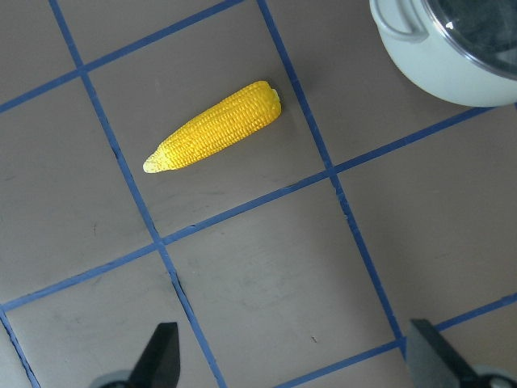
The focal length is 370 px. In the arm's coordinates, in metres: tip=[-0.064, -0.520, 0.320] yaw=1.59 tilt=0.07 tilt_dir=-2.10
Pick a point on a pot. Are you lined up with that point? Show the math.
Pot: pixel (453, 46)
Spot straight below the gripper: (284, 222)
Offset right in the picture ~ 0.145 m
Offset up in the picture ~ 0.172 m
Picture right, in the arm's axes = (cos(yaw), sin(yaw)) = (cos(1.59), sin(1.59)) = (-0.019, 1.000)
Picture up, in the arm's axes = (-sin(yaw), cos(yaw)) = (-1.000, -0.019)
Move = offset right * picture right + offset up * picture up = 0.145 * (-0.019, 1.000) + 0.172 * (-1.000, -0.019) = (-0.175, 0.142) m
New position = tip + move = (-0.064, -0.520) + (-0.175, 0.142) = (-0.239, -0.378) m
Length of the move = sqrt((-0.175)**2 + 0.142**2) = 0.225 m
Lined up (within 0.02 m)? 0.225 >= 0.02, so no
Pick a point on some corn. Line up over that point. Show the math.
Corn: pixel (252, 108)
Spot straight below the gripper: (284, 222)
Offset right in the picture ~ -0.036 m
Offset up in the picture ~ 0.136 m
Picture right, in the arm's axes = (cos(yaw), sin(yaw)) = (cos(1.59), sin(1.59)) = (-0.019, 1.000)
Picture up, in the arm's axes = (-sin(yaw), cos(yaw)) = (-1.000, -0.019)
Move = offset right * picture right + offset up * picture up = -0.036 * (-0.019, 1.000) + 0.136 * (-1.000, -0.019) = (-0.135, -0.039) m
New position = tip + move = (-0.064, -0.520) + (-0.135, -0.039) = (-0.199, -0.559) m
Length of the move = sqrt((-0.135)**2 + (-0.039)**2) = 0.141 m
Already lined up (within 0.02 m)? 0.141 >= 0.02, so no
